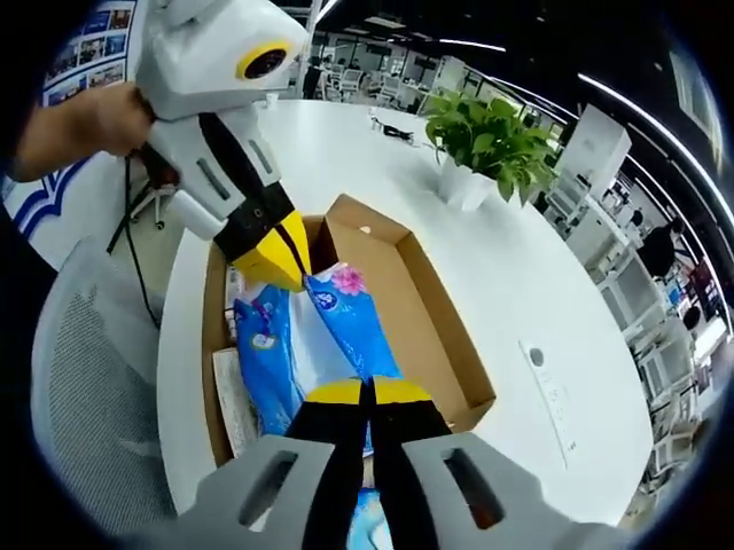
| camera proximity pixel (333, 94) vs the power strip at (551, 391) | the power strip at (551, 391) |
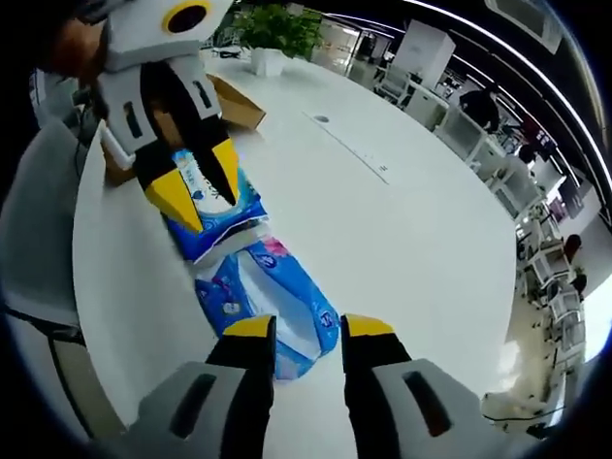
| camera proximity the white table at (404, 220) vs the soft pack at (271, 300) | the soft pack |
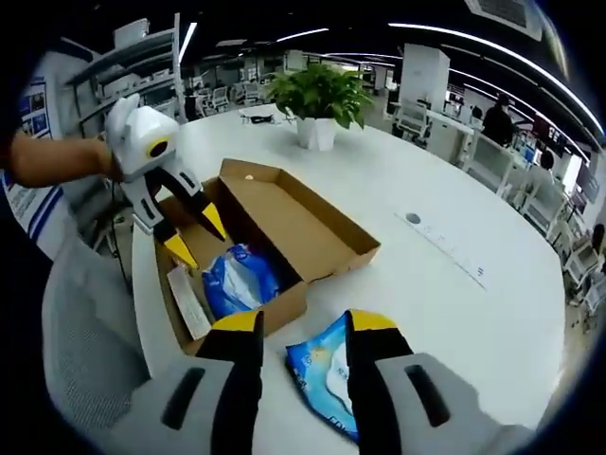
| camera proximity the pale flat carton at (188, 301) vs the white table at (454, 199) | the pale flat carton |
